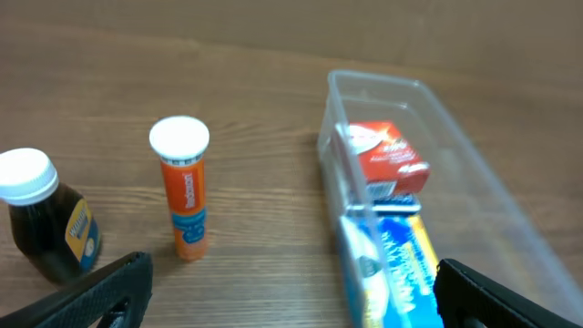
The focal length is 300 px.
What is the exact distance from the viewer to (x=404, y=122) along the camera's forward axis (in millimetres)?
394

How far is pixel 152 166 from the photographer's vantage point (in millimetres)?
332

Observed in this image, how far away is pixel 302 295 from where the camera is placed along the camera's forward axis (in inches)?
10.23

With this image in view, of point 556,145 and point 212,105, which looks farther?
point 556,145

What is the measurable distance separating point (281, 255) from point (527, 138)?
20.47 inches

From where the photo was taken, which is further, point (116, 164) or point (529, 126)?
point (529, 126)

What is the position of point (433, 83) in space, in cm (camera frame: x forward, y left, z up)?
(62.3, -29.6, 17.3)

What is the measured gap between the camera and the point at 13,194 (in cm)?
17.0

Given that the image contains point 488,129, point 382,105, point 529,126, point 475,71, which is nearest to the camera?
point 382,105

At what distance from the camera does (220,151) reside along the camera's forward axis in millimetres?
367

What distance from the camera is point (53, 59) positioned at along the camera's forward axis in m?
0.444

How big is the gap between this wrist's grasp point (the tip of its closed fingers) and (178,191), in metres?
0.128

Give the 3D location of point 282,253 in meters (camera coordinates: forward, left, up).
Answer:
(0.286, 0.010, -0.086)

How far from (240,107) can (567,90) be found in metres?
0.838

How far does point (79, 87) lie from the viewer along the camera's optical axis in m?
0.408

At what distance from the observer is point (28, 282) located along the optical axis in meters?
0.228

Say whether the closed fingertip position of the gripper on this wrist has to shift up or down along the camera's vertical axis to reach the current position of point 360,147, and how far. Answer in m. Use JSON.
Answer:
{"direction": "up", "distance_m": 0.052}

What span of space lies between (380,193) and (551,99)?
67.2cm

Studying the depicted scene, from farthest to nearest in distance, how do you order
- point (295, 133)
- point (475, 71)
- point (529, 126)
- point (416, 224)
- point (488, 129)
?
point (475, 71)
point (529, 126)
point (488, 129)
point (295, 133)
point (416, 224)

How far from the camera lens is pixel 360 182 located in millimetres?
264

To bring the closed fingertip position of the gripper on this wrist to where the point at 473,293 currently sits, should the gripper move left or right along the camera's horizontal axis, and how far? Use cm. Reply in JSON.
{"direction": "right", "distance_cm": 4.8}

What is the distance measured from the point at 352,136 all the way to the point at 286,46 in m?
0.380

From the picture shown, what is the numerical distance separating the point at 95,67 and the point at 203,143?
0.391 meters

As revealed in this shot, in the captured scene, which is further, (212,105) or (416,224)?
(212,105)

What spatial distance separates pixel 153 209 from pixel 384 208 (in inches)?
9.03

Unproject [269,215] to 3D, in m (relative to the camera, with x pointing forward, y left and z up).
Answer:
(0.314, 0.025, -0.053)

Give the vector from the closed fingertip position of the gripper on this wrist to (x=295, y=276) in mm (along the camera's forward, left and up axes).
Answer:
(176, -3, -69)
